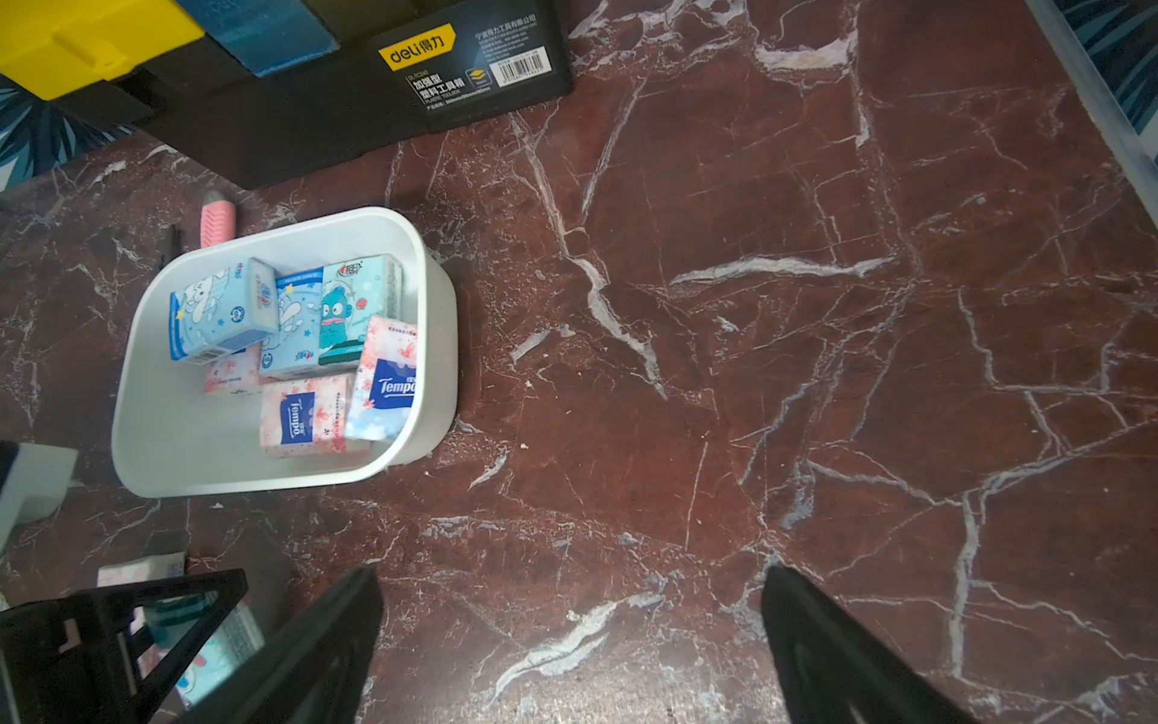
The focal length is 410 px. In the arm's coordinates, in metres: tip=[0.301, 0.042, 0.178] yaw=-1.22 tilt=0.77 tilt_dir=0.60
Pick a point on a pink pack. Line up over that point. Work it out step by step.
Pink pack: pixel (303, 418)
Going straight down, the gripper lands at: (633, 523)
Error right in the picture ≈ -0.225 m
Error up in the picture ≈ 0.060 m
Picture right, in the arm's axes = (cos(yaw), sin(yaw)) = (cos(-1.22), sin(-1.22)) = (0.344, -0.939)
Picture up, in the arm's axes = (-sin(yaw), cos(yaw)) = (0.939, 0.344)
Move = error right × picture right + error up × picture up = -0.225 × (0.344, -0.939) + 0.060 × (0.939, 0.344) = (-0.021, 0.232) m
New position = tip + move = (0.301, 0.042) + (-0.021, 0.232) = (0.280, 0.274) m
Length of the move = √((-0.021)² + 0.232²) = 0.233 m
Lined up already (within 0.02 m)? 0.233 ≥ 0.02, so no
